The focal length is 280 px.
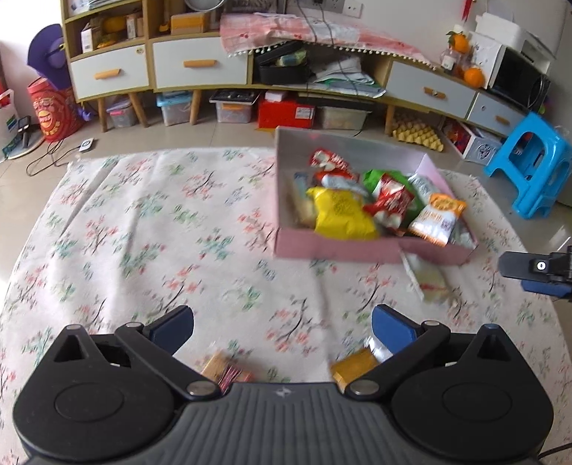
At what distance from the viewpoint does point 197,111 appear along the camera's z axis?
103.0 centimetres

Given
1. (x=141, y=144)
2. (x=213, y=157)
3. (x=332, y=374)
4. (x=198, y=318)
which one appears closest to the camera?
(x=332, y=374)

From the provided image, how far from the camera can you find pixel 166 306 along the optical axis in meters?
0.233

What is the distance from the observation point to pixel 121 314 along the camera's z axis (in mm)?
218

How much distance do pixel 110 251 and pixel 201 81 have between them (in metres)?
0.880

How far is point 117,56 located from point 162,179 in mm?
863

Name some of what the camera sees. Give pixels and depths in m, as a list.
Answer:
- pale cream packet (428, 276): 0.265 m
- low cabinet (196, 67): 0.852 m
- floral rug (155, 221): 0.296 m
- yellow bag (340, 213): 0.246 m
- orange-and-white pack (439, 219): 0.273 m
- pink box (340, 249): 0.275 m

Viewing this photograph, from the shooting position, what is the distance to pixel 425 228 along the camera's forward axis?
0.904 feet

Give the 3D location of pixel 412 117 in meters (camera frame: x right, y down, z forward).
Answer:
(0.678, -0.622, 1.278)

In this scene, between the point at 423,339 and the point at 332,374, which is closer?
the point at 423,339

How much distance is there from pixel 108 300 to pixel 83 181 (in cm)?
21.7

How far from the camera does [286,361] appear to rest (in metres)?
0.214

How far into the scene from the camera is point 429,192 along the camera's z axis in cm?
31.7

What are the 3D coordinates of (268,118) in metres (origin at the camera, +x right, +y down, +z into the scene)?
(-0.070, -0.460, 1.047)

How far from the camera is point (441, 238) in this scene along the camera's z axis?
0.261 metres

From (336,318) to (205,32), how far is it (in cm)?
99.9

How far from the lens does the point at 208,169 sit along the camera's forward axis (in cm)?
36.4

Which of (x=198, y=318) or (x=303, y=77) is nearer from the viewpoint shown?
(x=198, y=318)
